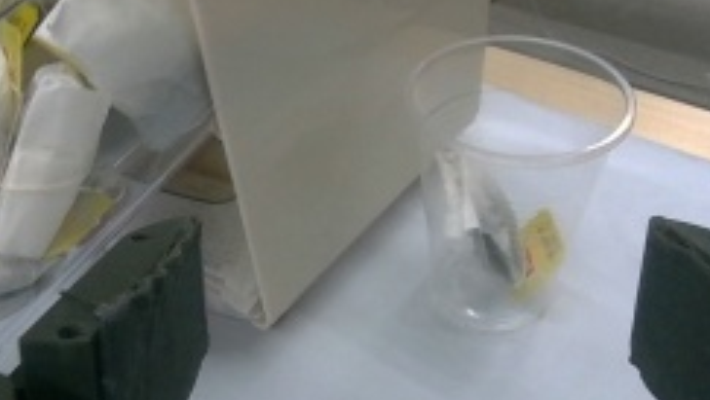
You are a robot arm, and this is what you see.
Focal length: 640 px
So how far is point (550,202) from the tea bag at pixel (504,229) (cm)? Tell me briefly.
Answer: The real-world distance between point (550,202) and the tea bag at pixel (504,229) is approximately 1.8 cm.
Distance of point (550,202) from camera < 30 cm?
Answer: Yes
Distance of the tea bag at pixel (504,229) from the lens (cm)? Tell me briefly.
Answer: Along the camera's viewing axis, the tea bag at pixel (504,229) is 21.2 cm out.
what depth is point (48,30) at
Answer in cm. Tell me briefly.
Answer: The z-distance from the camera to point (48,30) is 13.1 cm.
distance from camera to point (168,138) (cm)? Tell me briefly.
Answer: From the lens, point (168,138) is about 16.4 cm away.
